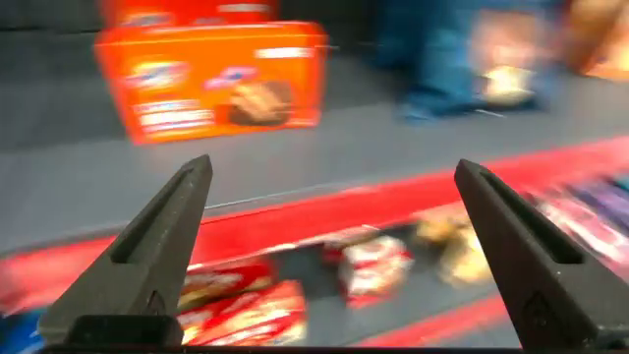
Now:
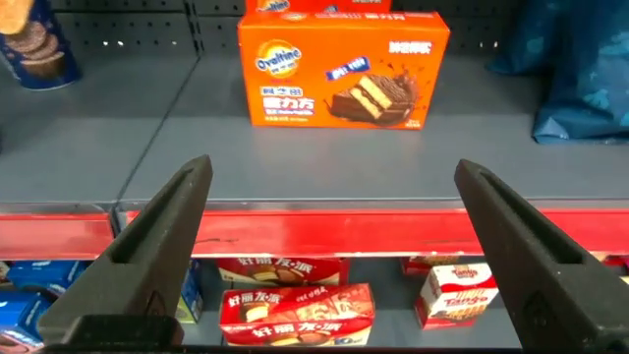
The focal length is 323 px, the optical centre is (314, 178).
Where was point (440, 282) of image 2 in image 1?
[352, 260]
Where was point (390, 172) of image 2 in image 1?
[286, 169]
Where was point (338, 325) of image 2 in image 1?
[270, 327]
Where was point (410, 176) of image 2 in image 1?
[305, 169]
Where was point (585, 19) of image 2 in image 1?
[422, 18]
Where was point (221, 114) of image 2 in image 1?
[101, 137]
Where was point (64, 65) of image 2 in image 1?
out of view
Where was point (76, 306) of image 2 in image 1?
on the gripper
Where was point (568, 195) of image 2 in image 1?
[432, 163]
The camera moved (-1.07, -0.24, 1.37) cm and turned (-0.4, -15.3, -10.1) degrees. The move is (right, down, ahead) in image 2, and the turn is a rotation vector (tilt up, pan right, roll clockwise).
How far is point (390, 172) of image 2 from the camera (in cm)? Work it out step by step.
Match in image 1: (286, 169)
Lens distortion: small
With the camera's turn undone = (286, 169) rotated by (0.4, 15.3, 10.1) degrees = (375, 169)
Disparity in x = 375 - 390 = -15 px
Pixels from centre = 375 - 314 = 61 px
Depth = (focal length * move right - pixels from centre * move ahead) / disparity = (323 * (-1.07) - 61 * 1.37) / (-15) = (-345.61 - 83.57) / (-15) = -429.18 / (-15) = 28.6 cm
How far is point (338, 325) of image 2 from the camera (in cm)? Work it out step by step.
Match in image 1: (270, 327)
Lens distortion: small
With the camera's turn undone = (270, 327) rotated by (0.4, 15.3, 10.1) degrees = (331, 320)
Disparity in x = 331 - 338 = -7 px, too small to triangulate
Depth ≈ 49.8 cm
